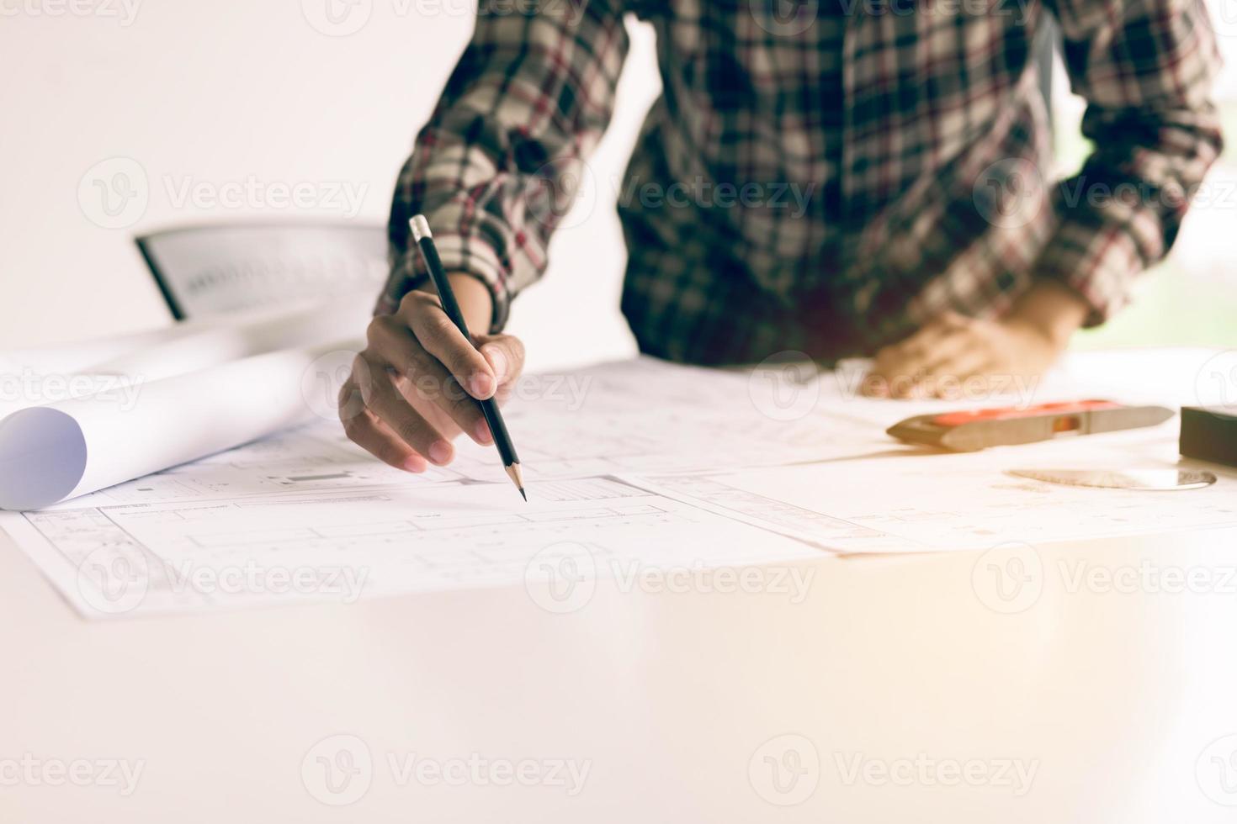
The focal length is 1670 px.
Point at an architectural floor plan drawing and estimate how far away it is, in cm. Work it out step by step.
Location: (374, 540)
Opposite edges: (34, 552), (807, 546)
Apparent size = √((807 - 34)² + (552 - 546)²) = 773 px
Physical size ≈ 34.6 cm
Distance from the camera = focal length · physical size / apparent size = 1670 · 34.6 / 773 = 74.8 cm
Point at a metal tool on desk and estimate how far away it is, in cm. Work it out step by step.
Location: (1023, 423)
Opposite edges: (889, 432), (1171, 413)
Apparent size = √((1171 - 889)² + (432 - 413)²) = 283 px
Physical size ≈ 15.7 cm
Distance from the camera = focal length · physical size / apparent size = 1670 · 15.7 / 283 = 92.6 cm
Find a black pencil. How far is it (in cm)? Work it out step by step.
Location: (463, 326)
Opposite edges: (416, 215), (525, 499)
Apparent size = √((525 - 416)² + (499 - 215)²) = 304 px
Physical size ≈ 16.7 cm
Distance from the camera = focal length · physical size / apparent size = 1670 · 16.7 / 304 = 91.7 cm
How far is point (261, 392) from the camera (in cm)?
95.7
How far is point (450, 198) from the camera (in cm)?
109.7
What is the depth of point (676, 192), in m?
1.369
